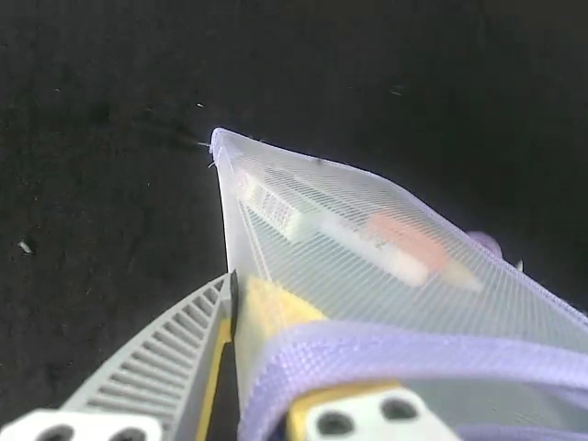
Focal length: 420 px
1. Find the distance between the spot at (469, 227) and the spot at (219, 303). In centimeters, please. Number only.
24.1
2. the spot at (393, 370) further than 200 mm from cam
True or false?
False.
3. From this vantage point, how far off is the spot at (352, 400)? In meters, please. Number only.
0.076
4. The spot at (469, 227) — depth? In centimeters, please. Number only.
30.4
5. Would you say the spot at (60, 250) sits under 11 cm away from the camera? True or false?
False.
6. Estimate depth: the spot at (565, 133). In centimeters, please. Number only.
31.1
